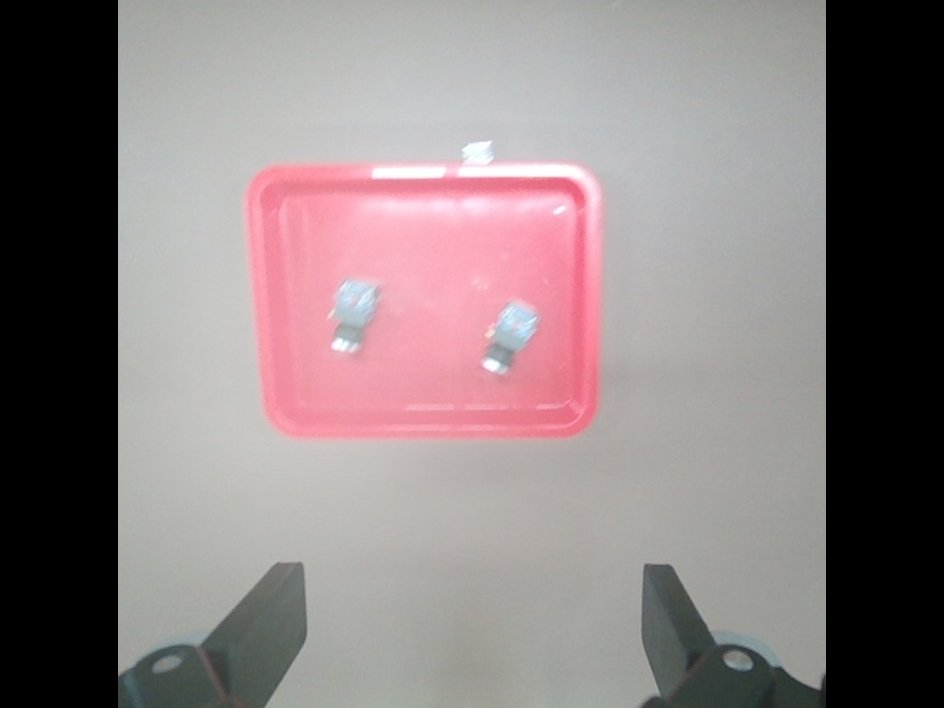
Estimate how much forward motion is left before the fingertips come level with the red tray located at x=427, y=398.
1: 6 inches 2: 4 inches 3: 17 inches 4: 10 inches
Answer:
3
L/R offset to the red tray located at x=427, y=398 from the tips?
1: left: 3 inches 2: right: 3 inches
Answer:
1
